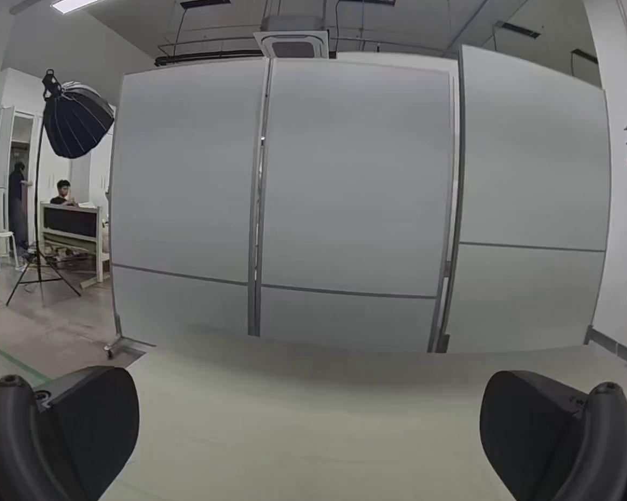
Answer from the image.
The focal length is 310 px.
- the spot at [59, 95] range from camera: 2.03 metres
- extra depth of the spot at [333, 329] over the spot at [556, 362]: 0.61 metres
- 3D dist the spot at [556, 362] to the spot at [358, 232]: 1.14 metres
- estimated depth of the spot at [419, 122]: 1.41 metres
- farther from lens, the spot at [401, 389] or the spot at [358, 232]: the spot at [358, 232]
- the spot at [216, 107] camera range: 1.47 metres
